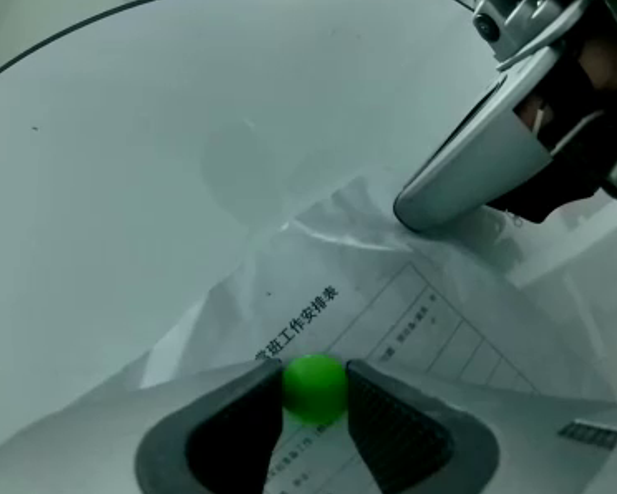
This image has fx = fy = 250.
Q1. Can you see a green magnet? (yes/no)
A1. Yes.

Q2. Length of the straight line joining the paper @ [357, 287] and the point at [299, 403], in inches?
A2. About 2.3 in.

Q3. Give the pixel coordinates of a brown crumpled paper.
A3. Not visible.

